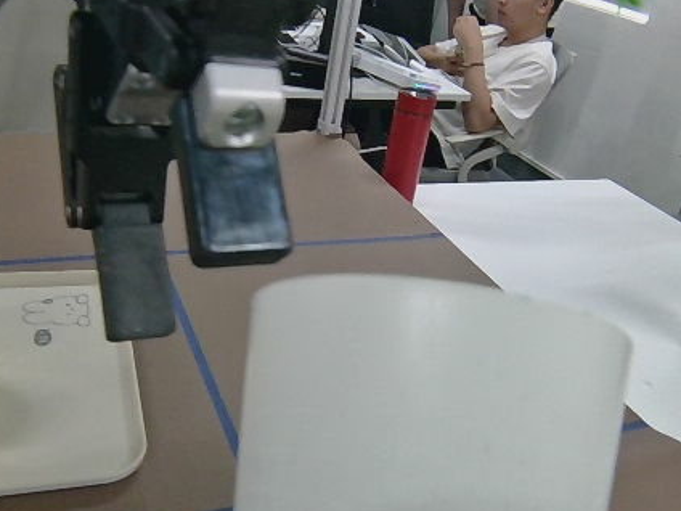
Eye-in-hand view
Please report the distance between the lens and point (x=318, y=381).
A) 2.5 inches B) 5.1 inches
B) 5.1 inches
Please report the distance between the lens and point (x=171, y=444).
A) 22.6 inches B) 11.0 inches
A) 22.6 inches
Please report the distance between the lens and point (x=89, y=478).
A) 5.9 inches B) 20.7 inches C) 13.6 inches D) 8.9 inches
B) 20.7 inches
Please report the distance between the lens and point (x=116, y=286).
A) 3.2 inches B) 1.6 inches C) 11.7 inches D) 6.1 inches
C) 11.7 inches
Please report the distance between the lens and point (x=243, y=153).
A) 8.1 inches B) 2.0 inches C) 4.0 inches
A) 8.1 inches
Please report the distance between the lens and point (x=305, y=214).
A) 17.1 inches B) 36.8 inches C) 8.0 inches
B) 36.8 inches
